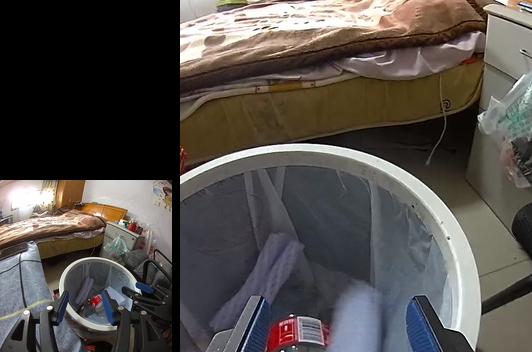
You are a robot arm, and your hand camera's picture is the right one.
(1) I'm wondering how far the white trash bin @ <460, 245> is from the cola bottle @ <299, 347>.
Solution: 13.2 cm
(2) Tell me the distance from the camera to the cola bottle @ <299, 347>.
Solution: 19.7 cm
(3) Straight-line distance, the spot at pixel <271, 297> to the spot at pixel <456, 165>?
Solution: 92.1 cm
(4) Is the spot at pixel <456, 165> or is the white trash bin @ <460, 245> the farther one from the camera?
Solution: the spot at pixel <456, 165>
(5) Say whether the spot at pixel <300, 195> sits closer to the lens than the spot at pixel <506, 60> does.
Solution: yes
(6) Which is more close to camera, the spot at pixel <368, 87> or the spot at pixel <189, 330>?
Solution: the spot at pixel <189, 330>
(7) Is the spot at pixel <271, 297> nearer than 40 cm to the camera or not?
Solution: yes
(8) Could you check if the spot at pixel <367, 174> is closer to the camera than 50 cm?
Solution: yes
